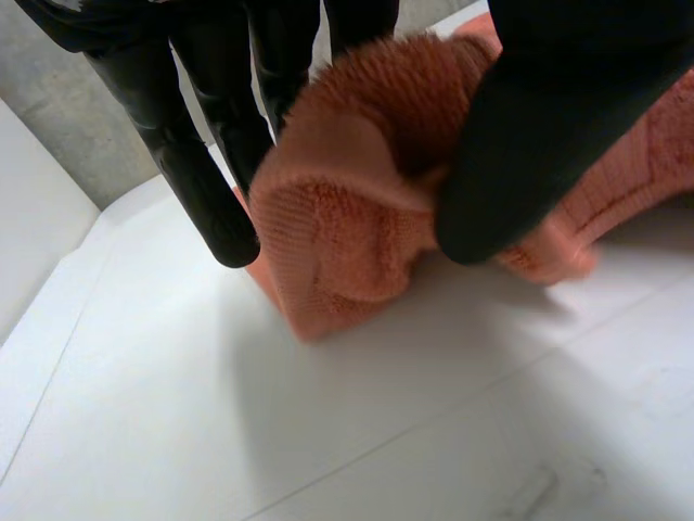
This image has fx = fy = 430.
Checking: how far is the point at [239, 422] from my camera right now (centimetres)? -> 14.7 cm
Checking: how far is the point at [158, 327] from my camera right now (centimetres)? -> 22.5 cm
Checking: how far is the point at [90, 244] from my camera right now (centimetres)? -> 42.3 cm
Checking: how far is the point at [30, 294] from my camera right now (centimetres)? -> 37.2 cm
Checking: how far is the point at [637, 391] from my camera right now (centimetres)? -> 9.9 cm
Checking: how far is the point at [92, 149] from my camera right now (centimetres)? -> 53.6 cm
